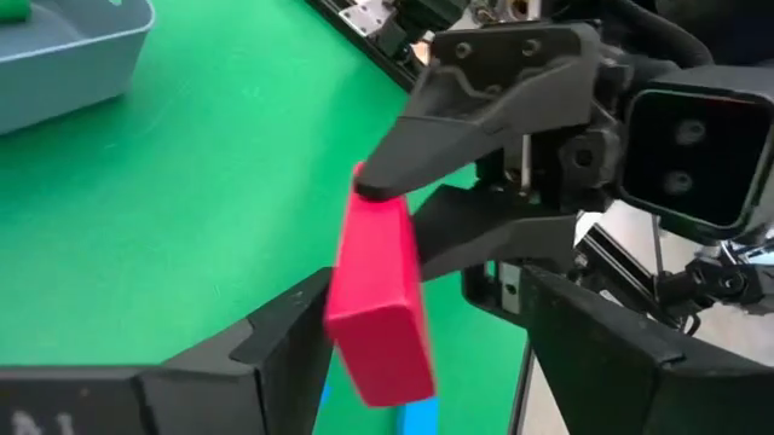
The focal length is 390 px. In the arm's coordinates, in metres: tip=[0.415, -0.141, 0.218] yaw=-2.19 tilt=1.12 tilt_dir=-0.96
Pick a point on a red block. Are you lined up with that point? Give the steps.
Red block: at (375, 308)
Going straight down, the gripper lands at: (213, 426)
Gap right in the image ≈ -0.027 m (measured in the arm's xy plane; from this camera angle, the point appears right of the landing spot)
Gap up in the image ≈ -0.021 m (measured in the arm's xy plane; from this camera angle, the point appears above the landing spot)
Image right, in the arm's axes = (cos(yaw), sin(yaw)) = (cos(-2.19), sin(-2.19)) = (-0.580, -0.814)
Image up, in the arm's axes = (-sin(yaw), cos(yaw)) = (0.814, -0.580)
Move = gap right * image right + gap up * image up = -0.027 * (-0.580, -0.814) + (-0.021) * (0.814, -0.580) = (-0.001, 0.034) m
Target = tip + move = (0.415, -0.141) + (-0.001, 0.034) = (0.414, -0.107) m
Distance to move = sqrt((-0.001)^2 + 0.034^2) = 0.034 m
Lined up (within 0.02 m)? 0.034 >= 0.02, so no
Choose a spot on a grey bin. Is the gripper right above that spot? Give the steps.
Grey bin: at (68, 50)
Going straight down, the gripper lands at: (213, 426)
Gap right in the image ≈ -0.161 m
Gap up in the image ≈ 0.183 m
Image right, in the arm's axes = (cos(yaw), sin(yaw)) = (cos(-2.19), sin(-2.19)) = (-0.580, -0.814)
Image up, in the arm's axes = (-sin(yaw), cos(yaw)) = (0.814, -0.580)
Move = gap right * image right + gap up * image up = -0.161 * (-0.580, -0.814) + 0.183 * (0.814, -0.580) = (0.242, 0.025) m
Target = tip + move = (0.415, -0.141) + (0.242, 0.025) = (0.657, -0.116) m
Distance to move = sqrt(0.242^2 + 0.025^2) = 0.243 m
Lined up (within 0.02 m)? 0.243 >= 0.02, so no
